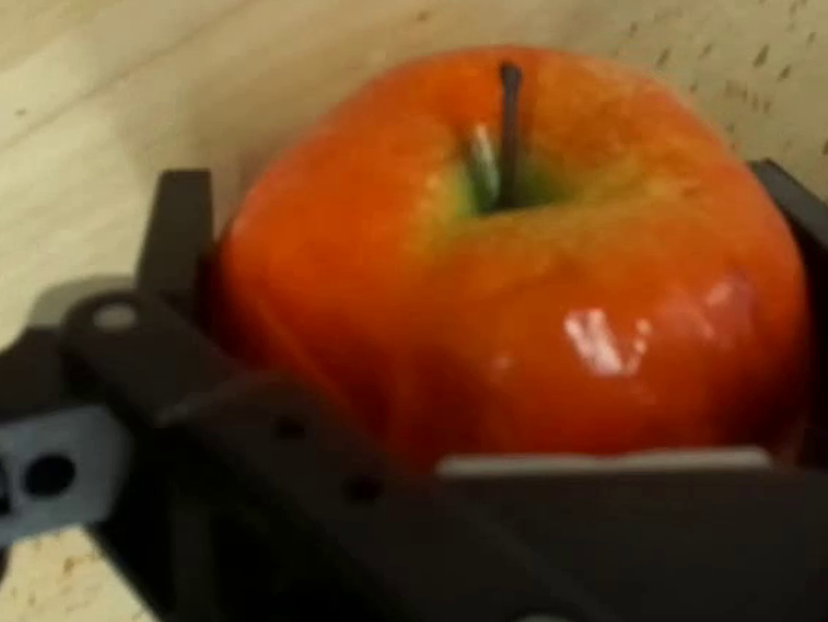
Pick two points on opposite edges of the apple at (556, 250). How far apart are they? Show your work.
True span ≈ 6.7 cm
Endpoints: (218, 271), (791, 236)
Span in pixels = √((791 − 218)² + (271 − 236)²) = 574 px
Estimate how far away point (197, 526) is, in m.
0.092
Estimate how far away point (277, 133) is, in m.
0.165
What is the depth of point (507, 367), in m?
0.107
